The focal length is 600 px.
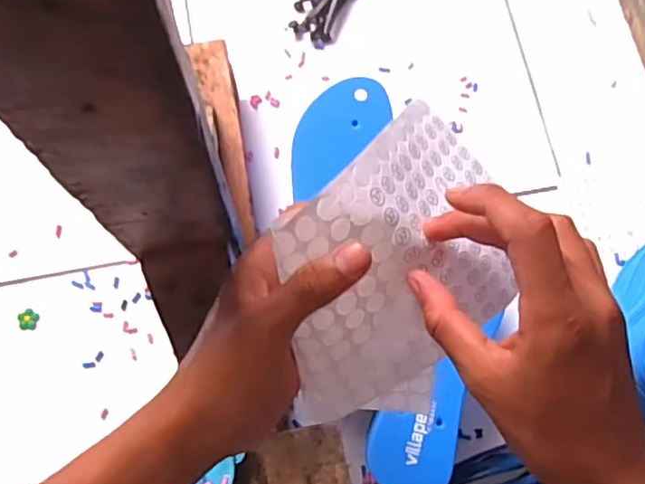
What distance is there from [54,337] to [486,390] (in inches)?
19.96

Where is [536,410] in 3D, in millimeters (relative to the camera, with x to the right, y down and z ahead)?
(91, 71, 254)

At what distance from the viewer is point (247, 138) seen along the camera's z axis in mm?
695

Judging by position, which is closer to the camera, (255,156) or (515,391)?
(515,391)

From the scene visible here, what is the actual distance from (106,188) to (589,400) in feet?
0.773

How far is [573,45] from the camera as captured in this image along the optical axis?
2.397ft

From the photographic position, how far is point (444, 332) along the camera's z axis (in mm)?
286

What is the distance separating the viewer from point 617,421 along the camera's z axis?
0.253 m

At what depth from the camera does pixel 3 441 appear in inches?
24.03

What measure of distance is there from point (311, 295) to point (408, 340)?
0.283 ft

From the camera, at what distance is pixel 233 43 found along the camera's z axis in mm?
715

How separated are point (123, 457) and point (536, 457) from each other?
0.603 feet

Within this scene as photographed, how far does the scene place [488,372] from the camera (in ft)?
0.891

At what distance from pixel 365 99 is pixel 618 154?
0.330 metres

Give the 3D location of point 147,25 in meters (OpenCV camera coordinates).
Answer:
(-0.052, -0.064, 0.177)

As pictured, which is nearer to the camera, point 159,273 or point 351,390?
point 351,390

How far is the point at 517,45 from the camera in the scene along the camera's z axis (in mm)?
730

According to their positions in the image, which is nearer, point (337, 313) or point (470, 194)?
point (470, 194)

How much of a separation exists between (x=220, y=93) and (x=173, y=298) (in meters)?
0.294

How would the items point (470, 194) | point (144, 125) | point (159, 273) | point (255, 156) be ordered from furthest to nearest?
1. point (255, 156)
2. point (159, 273)
3. point (470, 194)
4. point (144, 125)

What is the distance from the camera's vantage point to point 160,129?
0.242 metres

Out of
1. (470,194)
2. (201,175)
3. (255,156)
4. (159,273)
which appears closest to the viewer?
(470,194)

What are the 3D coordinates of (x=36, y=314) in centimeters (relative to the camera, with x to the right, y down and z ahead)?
(-30.5, 7.7, 63.4)
